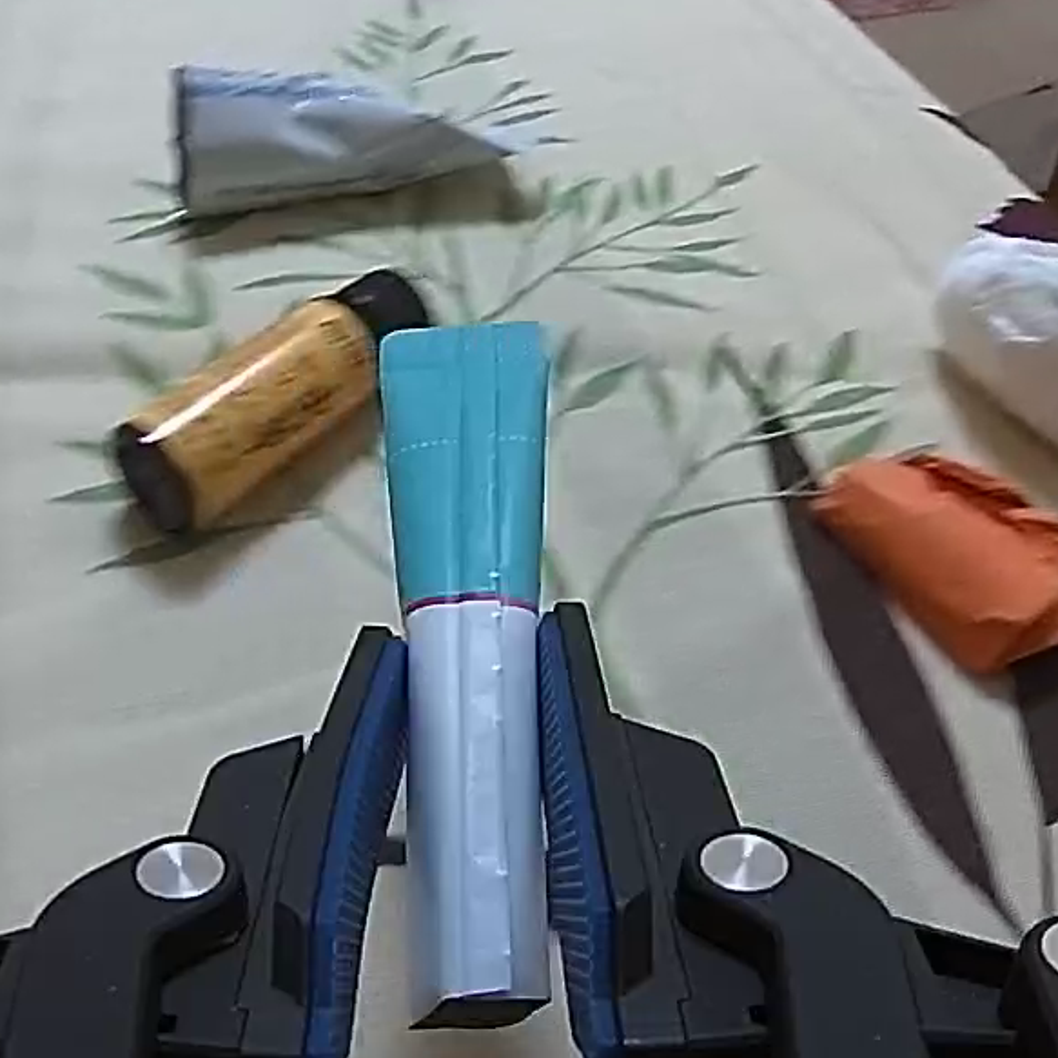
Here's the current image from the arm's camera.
Question: If someone at the camera is told to take the rightmost of the two, which do they pick, the grey pouch or the tube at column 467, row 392?
Answer: the tube

Question: To drag the tube away from the grey pouch, should I pull it leftward in the picture?
Answer: no

Question: Using a depth slice that isolates whichever of the grey pouch and the tube is nearer, would the slice contain the tube?
Answer: yes

Question: If someone denied that the tube is nearer the camera than the grey pouch, would they be right or wrong?
Answer: wrong

